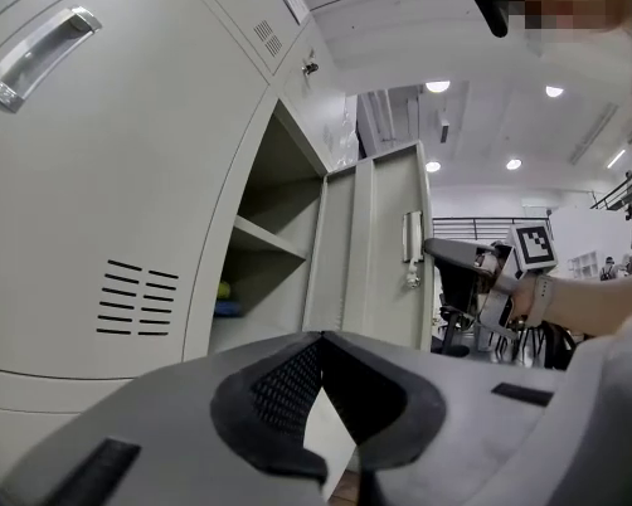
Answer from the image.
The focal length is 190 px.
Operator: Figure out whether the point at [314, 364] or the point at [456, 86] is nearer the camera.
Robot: the point at [314, 364]
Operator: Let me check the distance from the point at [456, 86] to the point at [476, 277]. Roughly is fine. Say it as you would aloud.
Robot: five thousand one hundred one millimetres
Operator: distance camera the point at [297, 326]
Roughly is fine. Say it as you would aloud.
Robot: four hundred sixty-seven millimetres
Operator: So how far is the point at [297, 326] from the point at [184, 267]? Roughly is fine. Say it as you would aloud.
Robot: three hundred fifty-two millimetres
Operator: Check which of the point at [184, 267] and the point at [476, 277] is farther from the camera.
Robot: the point at [476, 277]
